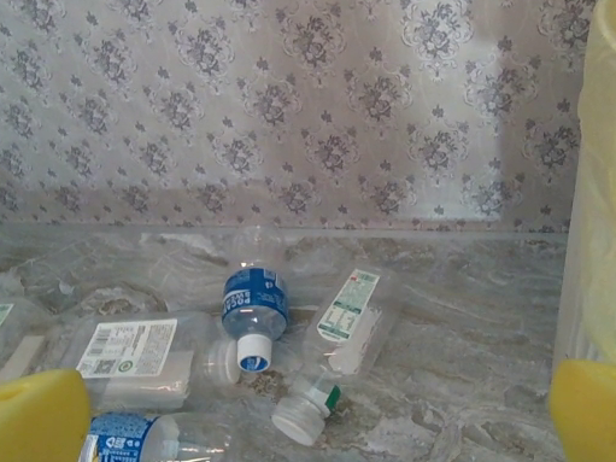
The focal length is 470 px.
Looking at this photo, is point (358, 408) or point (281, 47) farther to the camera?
point (281, 47)

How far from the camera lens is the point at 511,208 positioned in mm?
528

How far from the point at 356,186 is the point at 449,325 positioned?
19.2 centimetres

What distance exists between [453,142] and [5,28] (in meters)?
0.507

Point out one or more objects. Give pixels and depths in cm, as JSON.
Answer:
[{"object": "white label", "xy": [132, 355], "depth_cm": 43.1}]

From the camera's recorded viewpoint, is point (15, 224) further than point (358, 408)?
Yes

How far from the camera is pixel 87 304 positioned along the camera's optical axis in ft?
1.854

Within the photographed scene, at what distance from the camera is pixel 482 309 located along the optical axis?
46.0cm

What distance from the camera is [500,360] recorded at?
1.372 ft

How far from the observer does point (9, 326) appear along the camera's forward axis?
492mm

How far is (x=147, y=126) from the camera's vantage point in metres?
0.562

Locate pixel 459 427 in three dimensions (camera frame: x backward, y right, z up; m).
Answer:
(-0.383, 0.122, -0.158)

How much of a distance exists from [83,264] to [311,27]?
424mm

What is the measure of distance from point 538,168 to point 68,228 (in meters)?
0.630

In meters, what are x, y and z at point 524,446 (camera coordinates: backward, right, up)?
(-0.363, 0.166, -0.165)

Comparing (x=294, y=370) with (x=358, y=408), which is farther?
(x=294, y=370)

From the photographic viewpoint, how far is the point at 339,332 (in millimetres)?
400

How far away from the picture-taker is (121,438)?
1.193 feet
